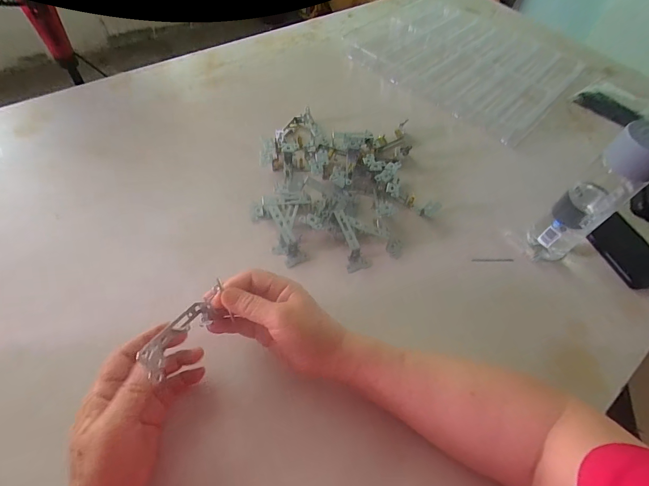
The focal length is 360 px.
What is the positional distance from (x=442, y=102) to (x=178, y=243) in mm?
544

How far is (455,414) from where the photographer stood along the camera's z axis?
0.327 meters

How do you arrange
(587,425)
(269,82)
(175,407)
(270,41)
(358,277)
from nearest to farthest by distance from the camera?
1. (587,425)
2. (175,407)
3. (358,277)
4. (269,82)
5. (270,41)

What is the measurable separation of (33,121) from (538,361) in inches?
33.54

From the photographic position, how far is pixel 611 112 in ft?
2.254

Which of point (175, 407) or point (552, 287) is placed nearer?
point (175, 407)

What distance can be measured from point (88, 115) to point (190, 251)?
36.0 centimetres

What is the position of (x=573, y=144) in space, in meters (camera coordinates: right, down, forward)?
(0.460, -0.183, 0.642)

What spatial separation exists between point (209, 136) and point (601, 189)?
0.594 metres

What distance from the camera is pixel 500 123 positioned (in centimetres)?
65.5

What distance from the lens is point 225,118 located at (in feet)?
2.131

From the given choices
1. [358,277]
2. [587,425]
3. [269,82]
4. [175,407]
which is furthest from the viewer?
[269,82]

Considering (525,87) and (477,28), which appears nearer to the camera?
(525,87)

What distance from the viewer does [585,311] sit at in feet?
1.505

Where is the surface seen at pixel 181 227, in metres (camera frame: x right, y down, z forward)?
(-0.200, -0.022, 0.503)

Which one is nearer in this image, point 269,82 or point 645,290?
point 645,290

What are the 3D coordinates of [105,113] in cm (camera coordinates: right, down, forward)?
(-38.3, -22.8, 63.0)

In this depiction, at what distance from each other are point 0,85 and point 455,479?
2.767 metres

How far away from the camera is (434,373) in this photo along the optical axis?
1.131 ft

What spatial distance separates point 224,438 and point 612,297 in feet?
1.699

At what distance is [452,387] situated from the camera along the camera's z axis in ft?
1.098

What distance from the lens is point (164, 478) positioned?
1.108 feet

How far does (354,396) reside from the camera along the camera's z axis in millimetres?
376
